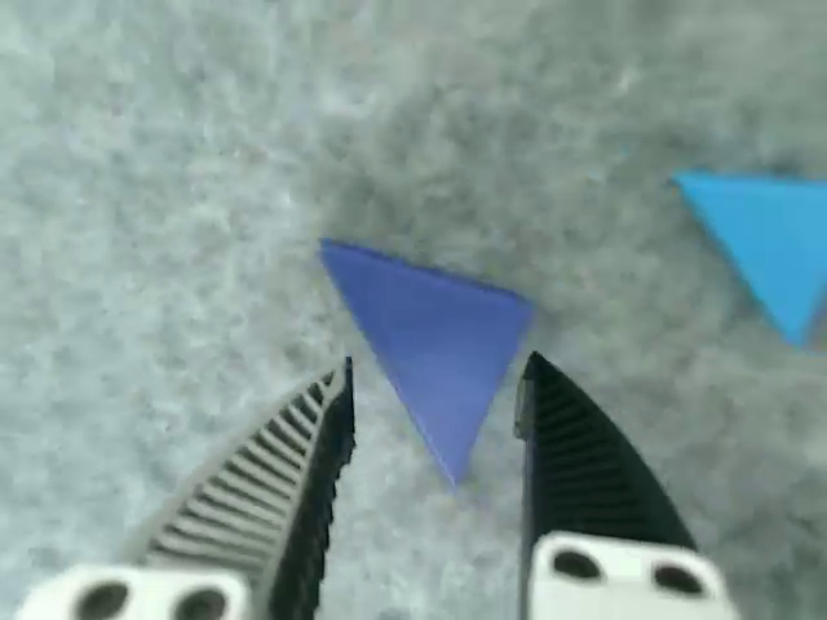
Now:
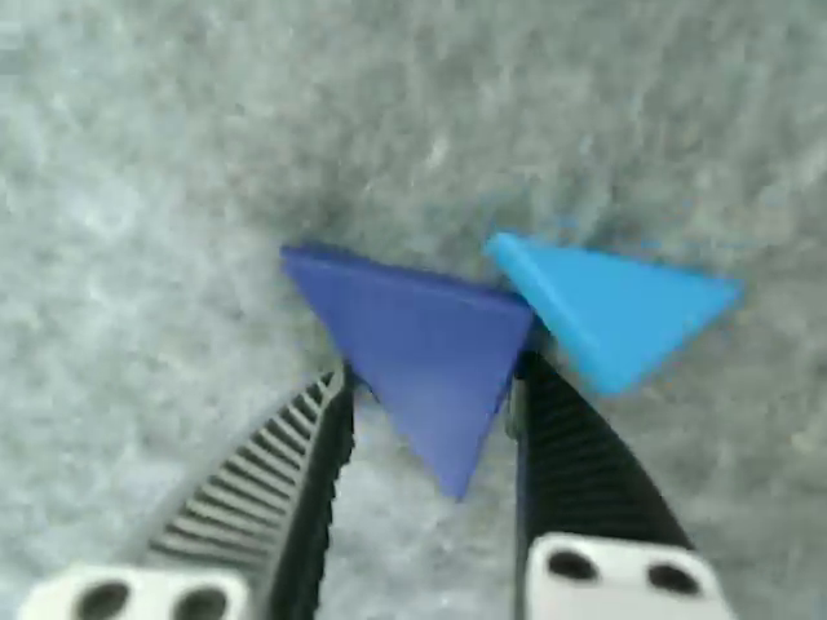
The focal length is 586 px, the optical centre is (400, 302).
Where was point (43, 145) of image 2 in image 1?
[271, 53]
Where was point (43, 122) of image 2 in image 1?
[277, 31]
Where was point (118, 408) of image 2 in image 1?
[278, 322]
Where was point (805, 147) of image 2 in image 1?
out of view
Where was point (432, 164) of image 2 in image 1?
[609, 92]
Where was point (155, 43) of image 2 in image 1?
out of view
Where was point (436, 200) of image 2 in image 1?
[607, 127]
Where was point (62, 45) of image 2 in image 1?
out of view
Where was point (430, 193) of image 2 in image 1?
[604, 119]
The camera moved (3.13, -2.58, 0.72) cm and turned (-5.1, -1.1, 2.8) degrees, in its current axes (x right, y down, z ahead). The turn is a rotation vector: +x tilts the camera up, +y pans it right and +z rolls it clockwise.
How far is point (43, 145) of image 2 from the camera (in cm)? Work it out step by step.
In image 1: (271, 53)
Lens distortion: small
Without the rotation = (271, 53) rotated by (5.1, 1.1, -2.8) degrees = (264, -3)
Shift in x = 264 - 43 = 221 px
Pixels from centre = 264 - 400 = -136 px
Depth = (focal length * move right - pixels from centre * move ahead) / shift = (586 * 3.13 - (-136) * 0.72) / 221 = (1834.18 - (-97.92)) / 221 = 1932.1 / 221 = 8.7 cm
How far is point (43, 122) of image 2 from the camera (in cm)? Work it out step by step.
In image 1: (277, 31)
Lens distortion: small
Without the rotation = (277, 31) rotated by (5.1, 1.1, -2.8) degrees = (268, -27)
Shift in x = 268 - 43 = 225 px
Pixels from centre = 268 - 400 = -132 px
Depth = (focal length * move right - pixels from centre * move ahead) / shift = (586 * 3.13 - (-132) * 0.72) / 225 = (1834.18 - (-95.04)) / 225 = 1929.22 / 225 = 8.6 cm
